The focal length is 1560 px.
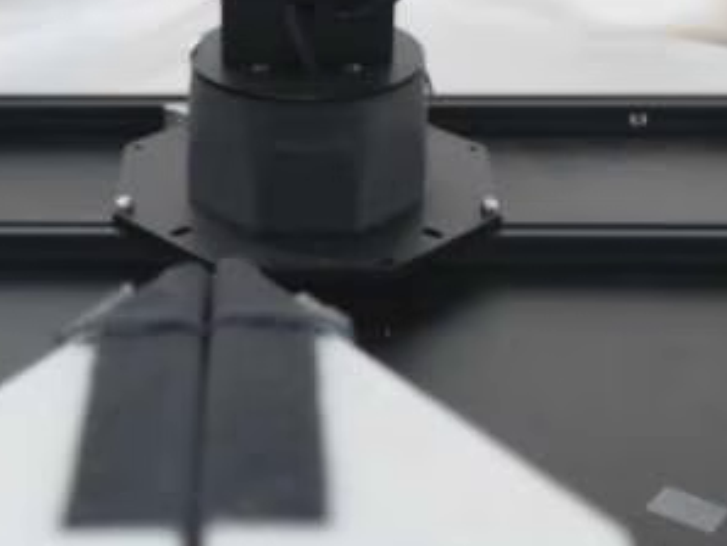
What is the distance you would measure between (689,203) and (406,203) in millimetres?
187

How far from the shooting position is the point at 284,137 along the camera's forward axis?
761 mm

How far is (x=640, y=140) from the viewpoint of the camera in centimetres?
99.1

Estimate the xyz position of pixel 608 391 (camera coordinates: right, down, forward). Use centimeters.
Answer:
(11.2, 5.5, 73.1)

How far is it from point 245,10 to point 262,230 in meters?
0.117

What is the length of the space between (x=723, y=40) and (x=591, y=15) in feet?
0.289

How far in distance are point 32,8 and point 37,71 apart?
4.3cm

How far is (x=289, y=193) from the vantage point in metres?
0.780

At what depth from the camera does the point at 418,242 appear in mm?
796

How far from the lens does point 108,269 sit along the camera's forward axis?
83.1cm

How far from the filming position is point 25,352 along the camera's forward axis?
0.750 meters

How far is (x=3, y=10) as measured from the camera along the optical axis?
1.010 meters

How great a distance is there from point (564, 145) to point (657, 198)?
9.0 centimetres

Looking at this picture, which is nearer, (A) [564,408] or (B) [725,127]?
(A) [564,408]

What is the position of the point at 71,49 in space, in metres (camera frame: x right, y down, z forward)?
(-0.193, -0.149, 1.025)

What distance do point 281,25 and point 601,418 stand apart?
0.235 metres

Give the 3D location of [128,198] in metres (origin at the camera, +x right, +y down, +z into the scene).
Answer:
(-0.127, -0.040, 0.835)

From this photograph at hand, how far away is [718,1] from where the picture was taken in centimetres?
104.7

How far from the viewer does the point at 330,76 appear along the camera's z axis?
76.6 centimetres
